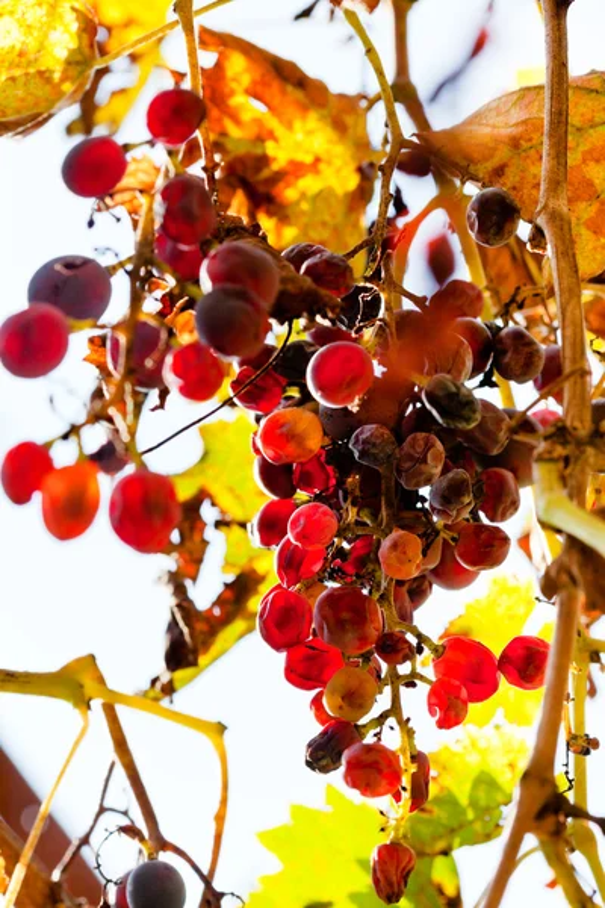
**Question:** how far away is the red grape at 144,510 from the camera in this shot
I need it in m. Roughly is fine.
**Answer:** The camera sees the red grape at 144,510 at a depth of 0.30 meters.

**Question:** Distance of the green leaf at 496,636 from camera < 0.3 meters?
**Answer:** no

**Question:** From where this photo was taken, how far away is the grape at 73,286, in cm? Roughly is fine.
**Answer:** Looking through the camera, the grape at 73,286 is about 31 centimeters away.

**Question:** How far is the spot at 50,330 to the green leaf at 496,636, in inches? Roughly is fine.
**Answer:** Going straight from the spot at 50,330 to the green leaf at 496,636 covers 8 inches.

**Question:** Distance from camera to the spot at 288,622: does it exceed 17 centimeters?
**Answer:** yes

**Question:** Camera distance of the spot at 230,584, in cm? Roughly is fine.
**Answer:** Relative to the camera, the spot at 230,584 sits at a depth of 47 centimeters.

